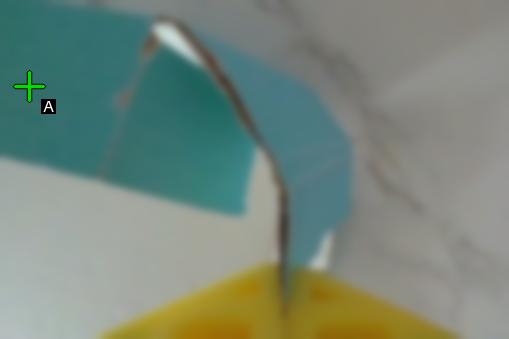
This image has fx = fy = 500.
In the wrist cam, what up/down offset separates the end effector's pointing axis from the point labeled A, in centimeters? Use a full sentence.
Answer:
In the gripper frame, the vertical correction needed to align with the point labeled A is 4.2cm up.
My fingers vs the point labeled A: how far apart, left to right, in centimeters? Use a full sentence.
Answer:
The TCP must translate sideways to align with the point labeled A, by 3.9cm to the left.
